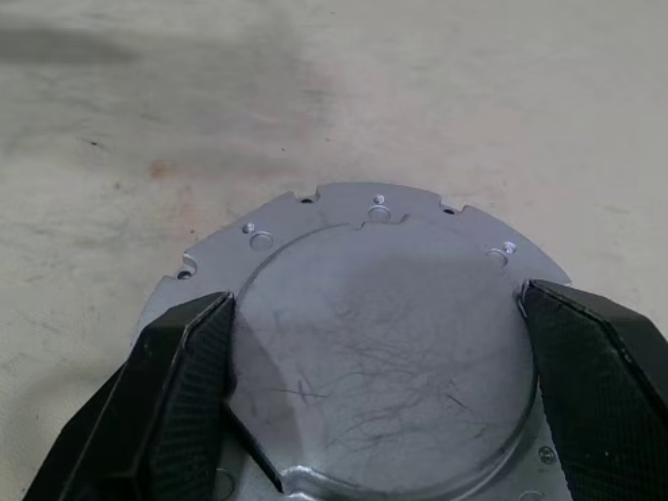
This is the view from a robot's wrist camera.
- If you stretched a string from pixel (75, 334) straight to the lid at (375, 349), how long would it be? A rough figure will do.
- 8 cm
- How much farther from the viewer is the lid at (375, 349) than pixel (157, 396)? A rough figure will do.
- 3 cm
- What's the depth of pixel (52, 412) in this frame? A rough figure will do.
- 11 cm
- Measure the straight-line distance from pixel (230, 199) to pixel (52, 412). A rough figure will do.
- 8 cm
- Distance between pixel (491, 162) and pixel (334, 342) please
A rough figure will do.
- 12 cm
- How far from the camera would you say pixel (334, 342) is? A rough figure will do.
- 10 cm
